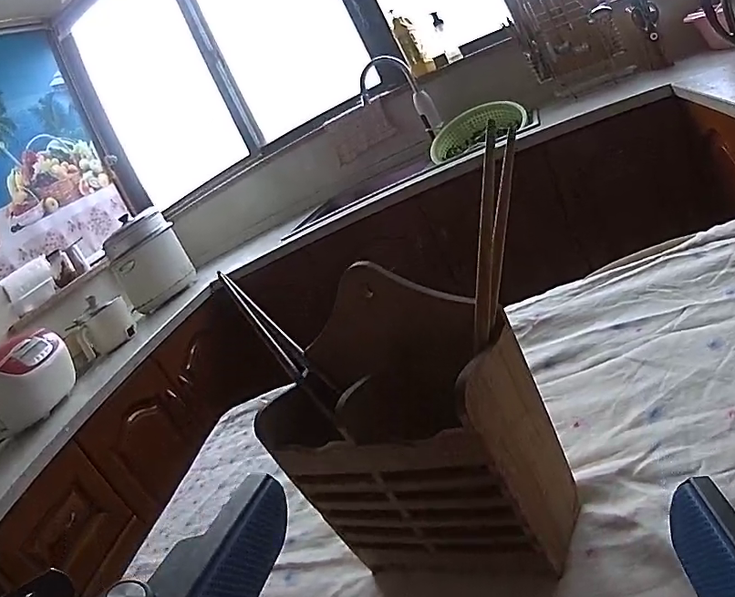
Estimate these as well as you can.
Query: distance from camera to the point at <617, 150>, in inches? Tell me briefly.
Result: The camera is separated from the point at <617, 150> by 48 inches.
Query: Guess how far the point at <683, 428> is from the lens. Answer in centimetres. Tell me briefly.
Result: The point at <683, 428> has a depth from the camera of 31 centimetres.
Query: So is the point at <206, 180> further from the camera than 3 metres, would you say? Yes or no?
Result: No.
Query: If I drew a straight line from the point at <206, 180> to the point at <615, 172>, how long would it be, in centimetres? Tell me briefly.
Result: Measured point to point, the point at <206, 180> and the point at <615, 172> are 179 centimetres apart.
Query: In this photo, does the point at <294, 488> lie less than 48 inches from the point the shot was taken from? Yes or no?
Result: Yes.
